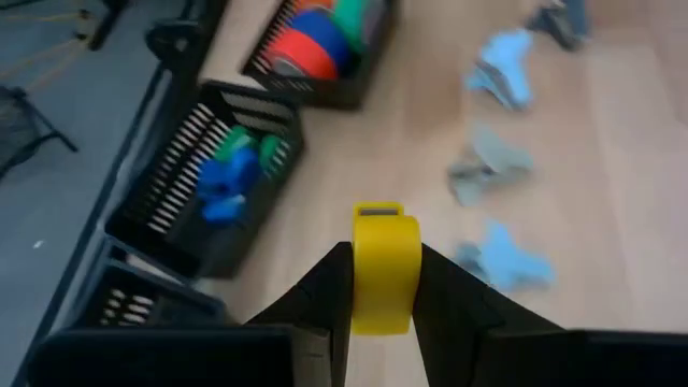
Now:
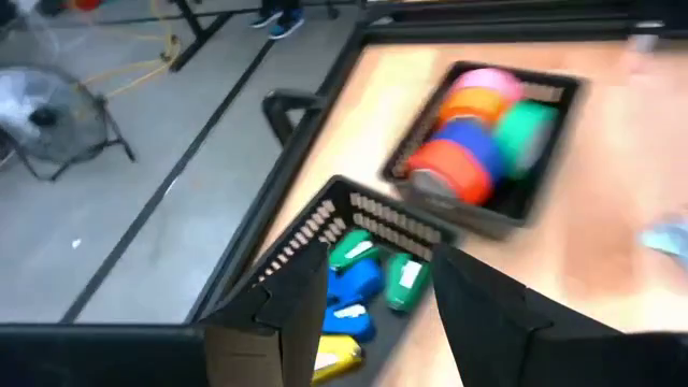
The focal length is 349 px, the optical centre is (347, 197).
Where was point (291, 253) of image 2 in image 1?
[180, 155]
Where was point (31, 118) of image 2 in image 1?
out of view
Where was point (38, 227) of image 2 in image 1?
out of view
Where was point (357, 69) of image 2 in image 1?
out of view
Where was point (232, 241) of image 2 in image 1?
[135, 163]
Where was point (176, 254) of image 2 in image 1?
hidden
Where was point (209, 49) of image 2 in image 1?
[127, 19]
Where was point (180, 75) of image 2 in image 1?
[100, 52]
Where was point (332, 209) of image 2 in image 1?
[209, 111]
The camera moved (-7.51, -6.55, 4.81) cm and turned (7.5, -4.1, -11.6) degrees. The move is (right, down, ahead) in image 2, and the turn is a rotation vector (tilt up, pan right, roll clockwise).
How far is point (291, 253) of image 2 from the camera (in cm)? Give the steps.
Same point in image 1: (180, 155)
Lens distortion: small
With the camera's turn undone = (180, 155) rotated by (-7.5, 4.1, 11.6) degrees = (218, 172)
Parallax in y = 172 - 253 = -81 px
Pixels from centre = 172 - 197 = -25 px
Depth = (focal length · move down - pixels from centre · move ahead) / parallax = (349 · (-6.55) - (-25) · 4.81) / (-81) = (-2285.95 - (-120.25)) / (-81) = -2165.7 / (-81) = 26.7 cm
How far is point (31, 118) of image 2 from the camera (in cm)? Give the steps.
Same point in image 1: out of view, so can't triangulate
Depth by eye ≈ 166.8 cm
